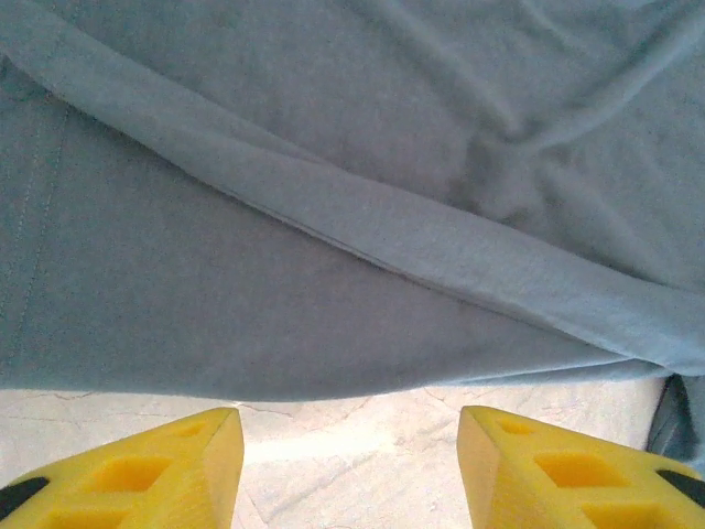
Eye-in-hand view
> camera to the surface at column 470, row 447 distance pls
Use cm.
8.7 cm
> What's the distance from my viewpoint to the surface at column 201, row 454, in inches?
2.8 in
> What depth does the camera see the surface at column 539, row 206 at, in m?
0.241 m
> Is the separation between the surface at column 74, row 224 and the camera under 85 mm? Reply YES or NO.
NO
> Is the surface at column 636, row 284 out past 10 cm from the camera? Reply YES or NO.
YES
